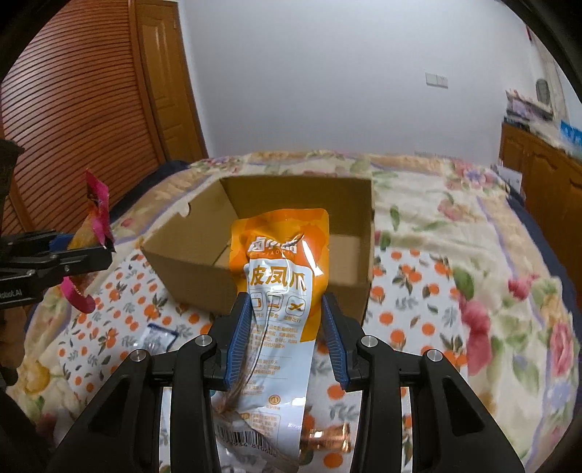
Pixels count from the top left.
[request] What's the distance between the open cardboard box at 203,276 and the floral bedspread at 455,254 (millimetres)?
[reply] 459
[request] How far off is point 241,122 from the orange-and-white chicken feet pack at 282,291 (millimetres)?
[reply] 1917
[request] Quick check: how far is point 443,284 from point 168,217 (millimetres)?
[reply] 714
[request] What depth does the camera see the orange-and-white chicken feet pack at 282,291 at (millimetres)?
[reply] 113
